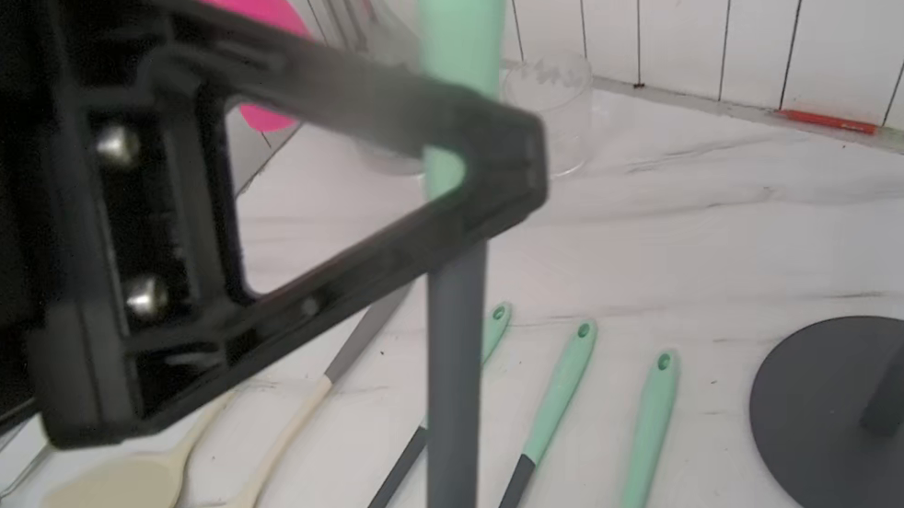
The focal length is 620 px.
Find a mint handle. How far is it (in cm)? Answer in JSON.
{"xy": [575, 355], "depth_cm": 45.1}
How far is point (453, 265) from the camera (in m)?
0.12
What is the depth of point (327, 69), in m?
0.10
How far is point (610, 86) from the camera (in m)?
0.62
